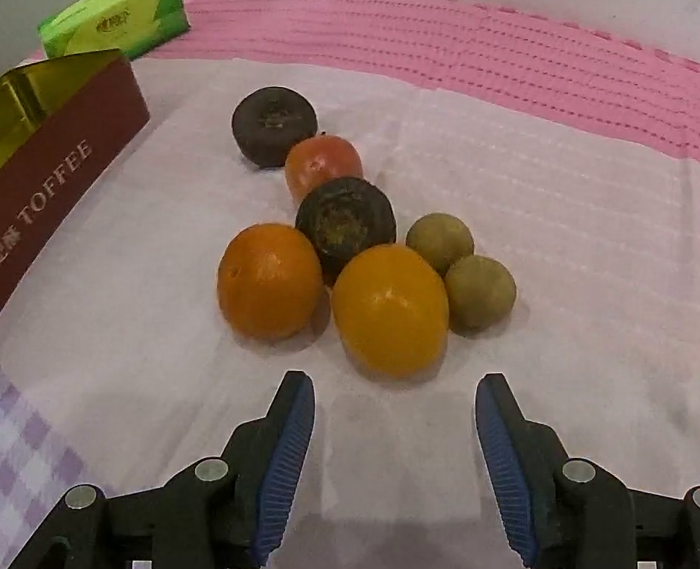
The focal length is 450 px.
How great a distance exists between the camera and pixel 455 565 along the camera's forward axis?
0.355 feet

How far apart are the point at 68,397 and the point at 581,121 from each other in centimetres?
27.8

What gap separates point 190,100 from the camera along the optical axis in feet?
0.88

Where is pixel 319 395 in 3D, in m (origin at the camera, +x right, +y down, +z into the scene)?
(-0.010, 0.036, 0.145)

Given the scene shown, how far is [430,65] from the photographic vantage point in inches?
10.15

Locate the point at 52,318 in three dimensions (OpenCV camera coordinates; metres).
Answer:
(-0.138, 0.017, 0.177)

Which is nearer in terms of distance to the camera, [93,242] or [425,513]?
[425,513]

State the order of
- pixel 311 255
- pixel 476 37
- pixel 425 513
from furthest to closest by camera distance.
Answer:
pixel 476 37 → pixel 311 255 → pixel 425 513

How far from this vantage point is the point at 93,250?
0.652 feet

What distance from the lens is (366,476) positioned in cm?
12.8

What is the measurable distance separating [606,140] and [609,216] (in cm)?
5.8

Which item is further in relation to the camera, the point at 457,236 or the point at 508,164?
the point at 508,164

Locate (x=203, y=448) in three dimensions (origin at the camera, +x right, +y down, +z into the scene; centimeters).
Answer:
(-4.9, 5.4, 13.7)

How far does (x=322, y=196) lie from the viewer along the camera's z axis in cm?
15.6

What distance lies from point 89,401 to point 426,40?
0.955ft

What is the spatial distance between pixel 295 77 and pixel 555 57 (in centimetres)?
17.3

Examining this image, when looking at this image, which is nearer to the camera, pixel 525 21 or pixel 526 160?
pixel 526 160

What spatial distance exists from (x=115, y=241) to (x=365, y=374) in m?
0.14

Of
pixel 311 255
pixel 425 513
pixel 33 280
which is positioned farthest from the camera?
pixel 33 280

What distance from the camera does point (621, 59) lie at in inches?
9.78

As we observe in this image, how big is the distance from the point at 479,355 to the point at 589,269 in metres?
0.06

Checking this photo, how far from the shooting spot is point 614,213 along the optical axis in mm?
172

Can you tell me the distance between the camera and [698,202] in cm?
16.9
